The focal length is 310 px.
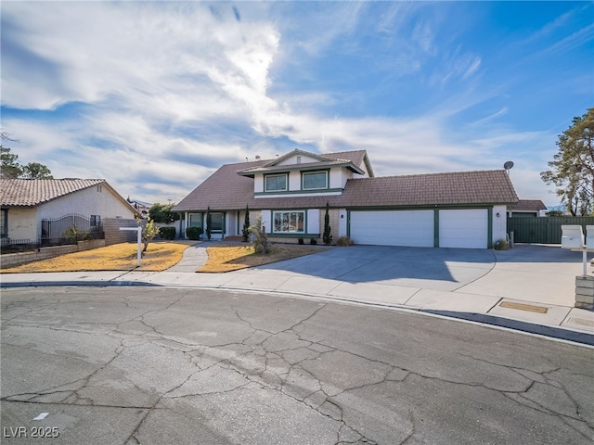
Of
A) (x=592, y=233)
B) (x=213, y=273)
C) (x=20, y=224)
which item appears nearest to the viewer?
(x=592, y=233)

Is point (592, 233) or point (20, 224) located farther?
point (20, 224)

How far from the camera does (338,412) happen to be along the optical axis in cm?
335

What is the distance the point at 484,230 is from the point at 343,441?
18.5 meters

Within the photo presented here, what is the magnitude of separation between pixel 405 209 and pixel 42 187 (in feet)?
88.7

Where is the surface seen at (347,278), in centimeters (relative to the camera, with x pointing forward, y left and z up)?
(1081, -176, -195)

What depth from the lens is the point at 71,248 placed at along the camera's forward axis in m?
19.2

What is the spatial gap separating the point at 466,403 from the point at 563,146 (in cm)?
3781

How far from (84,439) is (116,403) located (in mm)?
600

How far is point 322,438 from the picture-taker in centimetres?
294

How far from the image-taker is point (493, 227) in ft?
58.5

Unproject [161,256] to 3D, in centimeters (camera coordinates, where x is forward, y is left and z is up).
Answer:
(1753, 765, -191)

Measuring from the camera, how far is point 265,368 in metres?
4.38

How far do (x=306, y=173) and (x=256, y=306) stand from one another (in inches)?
668

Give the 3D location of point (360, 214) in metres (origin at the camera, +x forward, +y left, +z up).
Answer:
(21.30, -4.35, 0.54)

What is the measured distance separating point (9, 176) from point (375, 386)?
120ft

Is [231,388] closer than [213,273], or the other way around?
[231,388]

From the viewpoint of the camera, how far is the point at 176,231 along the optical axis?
29.3 meters

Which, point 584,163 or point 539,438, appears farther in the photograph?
point 584,163

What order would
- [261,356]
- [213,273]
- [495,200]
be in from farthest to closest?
[495,200], [213,273], [261,356]

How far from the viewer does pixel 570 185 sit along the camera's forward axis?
31.9 metres

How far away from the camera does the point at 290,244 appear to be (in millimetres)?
22719

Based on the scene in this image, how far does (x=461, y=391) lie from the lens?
3754 mm
